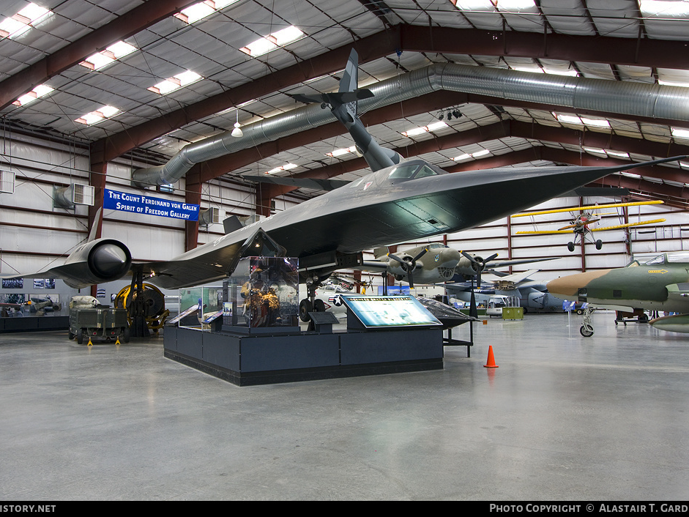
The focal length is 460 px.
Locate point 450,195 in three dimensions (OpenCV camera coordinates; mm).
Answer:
(1525, -909, 6617)

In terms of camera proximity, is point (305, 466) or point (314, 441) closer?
point (305, 466)

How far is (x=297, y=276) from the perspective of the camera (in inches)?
275

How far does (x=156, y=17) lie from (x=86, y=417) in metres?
12.3

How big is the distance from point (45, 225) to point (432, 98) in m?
19.6

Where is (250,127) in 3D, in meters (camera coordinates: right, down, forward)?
(-4.22, -5.87, 20.55)

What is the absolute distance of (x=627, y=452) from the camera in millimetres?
3175

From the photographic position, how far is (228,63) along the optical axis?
17256 millimetres

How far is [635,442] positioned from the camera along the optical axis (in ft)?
11.2

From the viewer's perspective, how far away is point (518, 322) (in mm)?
21676

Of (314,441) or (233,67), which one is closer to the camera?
(314,441)

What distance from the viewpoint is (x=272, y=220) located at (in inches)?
401

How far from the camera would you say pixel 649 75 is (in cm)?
1535

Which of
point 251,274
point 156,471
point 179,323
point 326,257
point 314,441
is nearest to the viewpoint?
point 156,471

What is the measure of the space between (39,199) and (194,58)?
12.0 meters

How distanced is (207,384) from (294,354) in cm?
121

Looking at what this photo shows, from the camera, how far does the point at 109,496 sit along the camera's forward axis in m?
2.51

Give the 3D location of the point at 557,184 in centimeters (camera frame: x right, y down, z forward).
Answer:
(273, -95, 591)

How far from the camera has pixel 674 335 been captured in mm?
13758

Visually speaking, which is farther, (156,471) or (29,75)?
(29,75)

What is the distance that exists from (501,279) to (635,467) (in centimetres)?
3144

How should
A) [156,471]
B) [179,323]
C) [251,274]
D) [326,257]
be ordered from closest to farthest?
[156,471]
[251,274]
[179,323]
[326,257]

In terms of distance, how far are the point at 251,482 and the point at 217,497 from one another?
10.2 inches
